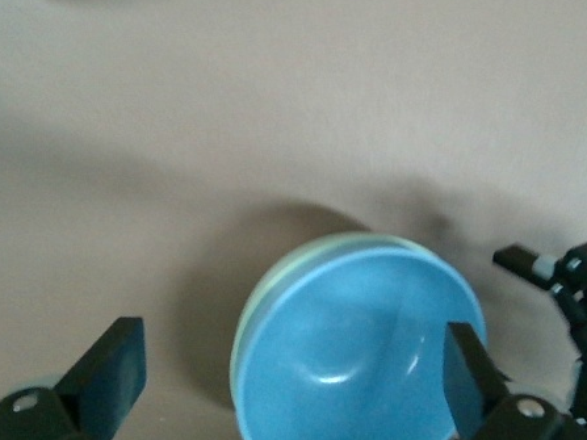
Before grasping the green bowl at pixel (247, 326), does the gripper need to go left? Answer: yes
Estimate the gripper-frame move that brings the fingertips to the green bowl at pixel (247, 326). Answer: left by 1.1 inches, down by 0.9 inches, forward by 2.8 inches
